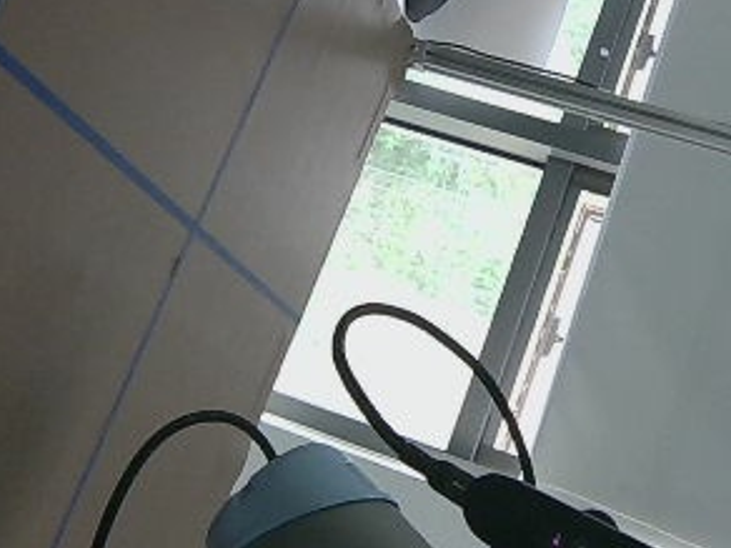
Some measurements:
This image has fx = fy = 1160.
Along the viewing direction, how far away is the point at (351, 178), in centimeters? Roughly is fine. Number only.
145
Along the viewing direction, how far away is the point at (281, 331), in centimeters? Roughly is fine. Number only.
140
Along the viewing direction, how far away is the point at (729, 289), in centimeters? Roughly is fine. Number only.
249
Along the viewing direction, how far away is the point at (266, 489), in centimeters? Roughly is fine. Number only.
56
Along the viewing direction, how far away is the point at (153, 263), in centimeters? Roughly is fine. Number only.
103
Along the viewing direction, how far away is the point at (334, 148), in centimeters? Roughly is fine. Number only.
135
